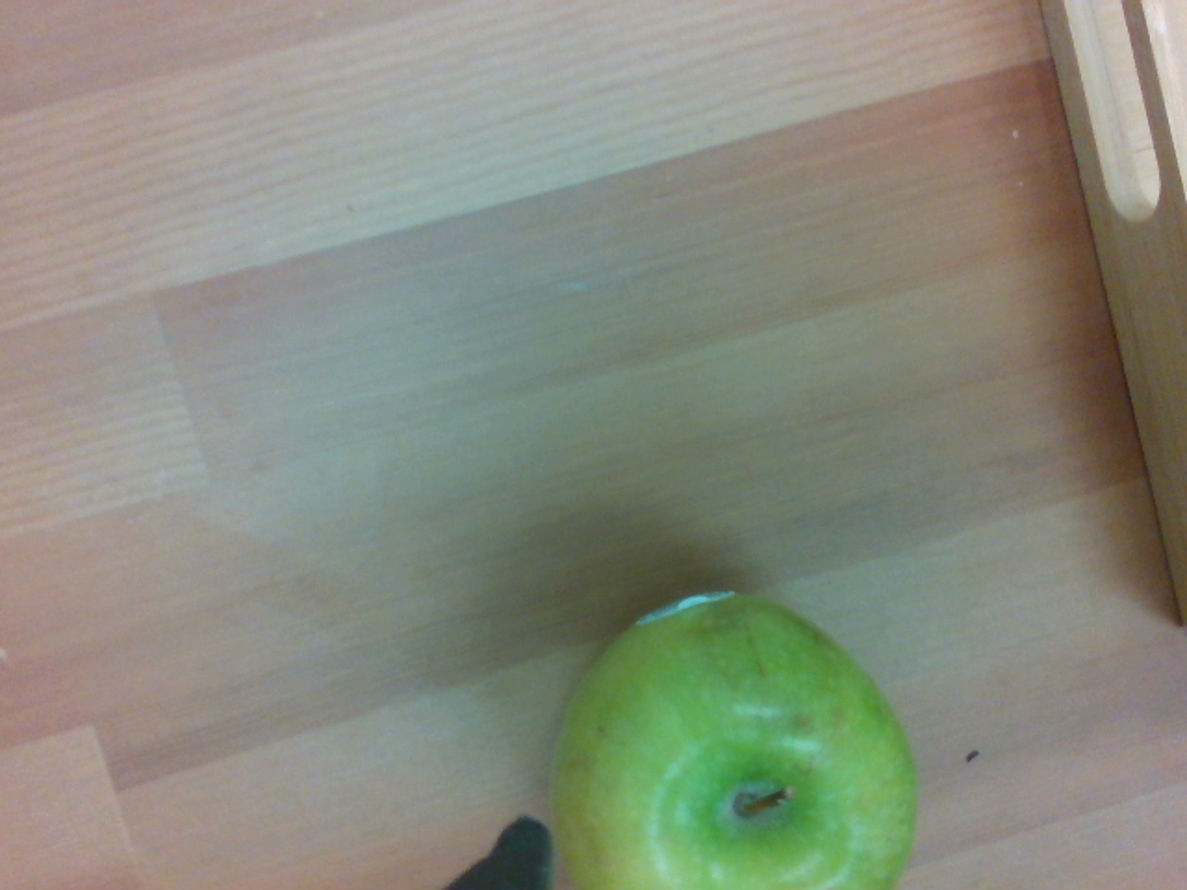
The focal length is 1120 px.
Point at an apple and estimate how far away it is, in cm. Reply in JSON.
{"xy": [731, 751], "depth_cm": 19.0}
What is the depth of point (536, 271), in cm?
24.9
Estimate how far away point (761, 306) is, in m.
0.253
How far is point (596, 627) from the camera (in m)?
0.251
